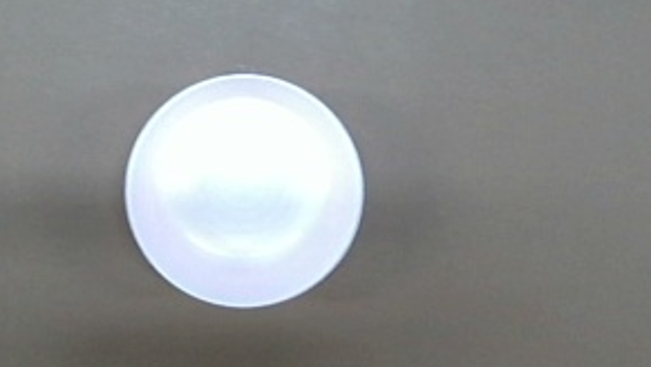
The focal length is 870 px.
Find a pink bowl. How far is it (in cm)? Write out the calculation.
Position in the image: (247, 191)
Edges: (124, 191), (363, 191)
Apparent size = 363 - 124 = 239 px
True size: about 12.3 cm
Depth = focal length * true size / apparent size = 870 * 12.3 / 239 = 44.8 cm
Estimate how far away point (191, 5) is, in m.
0.466
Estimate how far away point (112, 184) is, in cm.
48.1
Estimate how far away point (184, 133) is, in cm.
47.1
